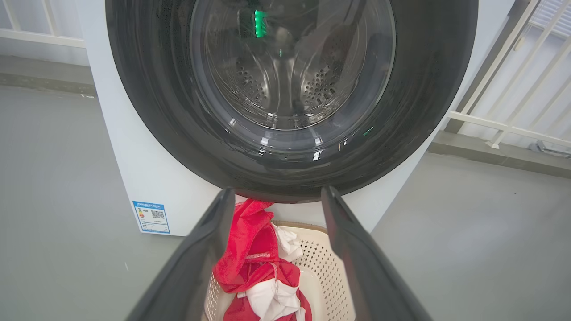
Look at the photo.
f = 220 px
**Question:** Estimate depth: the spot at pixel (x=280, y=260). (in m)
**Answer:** 0.474 m

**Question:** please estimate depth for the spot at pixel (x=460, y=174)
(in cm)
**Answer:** 128.0 cm

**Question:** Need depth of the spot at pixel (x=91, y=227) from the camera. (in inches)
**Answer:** 20.3 in

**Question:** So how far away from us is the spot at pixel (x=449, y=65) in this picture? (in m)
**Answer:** 0.300 m

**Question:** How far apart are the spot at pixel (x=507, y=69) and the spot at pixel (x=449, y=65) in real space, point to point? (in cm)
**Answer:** 138.4 cm

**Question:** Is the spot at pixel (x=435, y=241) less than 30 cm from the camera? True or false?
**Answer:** False

